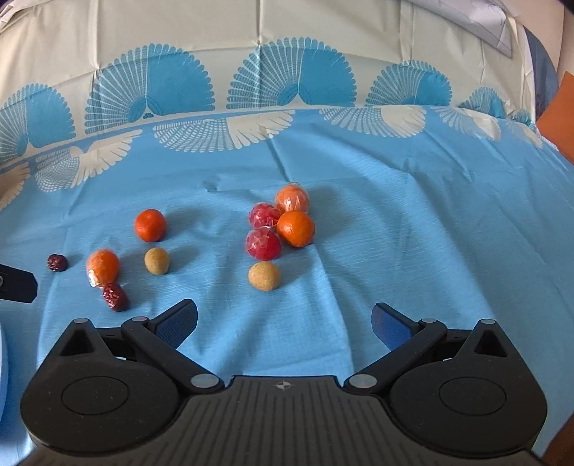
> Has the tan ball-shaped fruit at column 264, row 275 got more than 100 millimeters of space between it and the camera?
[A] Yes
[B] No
A
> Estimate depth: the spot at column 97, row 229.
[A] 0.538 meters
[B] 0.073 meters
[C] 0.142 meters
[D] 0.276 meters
D
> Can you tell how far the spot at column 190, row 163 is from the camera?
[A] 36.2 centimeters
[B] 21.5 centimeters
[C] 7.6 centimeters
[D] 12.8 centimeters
A
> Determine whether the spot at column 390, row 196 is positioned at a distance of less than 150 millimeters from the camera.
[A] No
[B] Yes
A
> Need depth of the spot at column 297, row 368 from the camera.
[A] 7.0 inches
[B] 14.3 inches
A
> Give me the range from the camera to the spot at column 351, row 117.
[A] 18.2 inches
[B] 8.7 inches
A
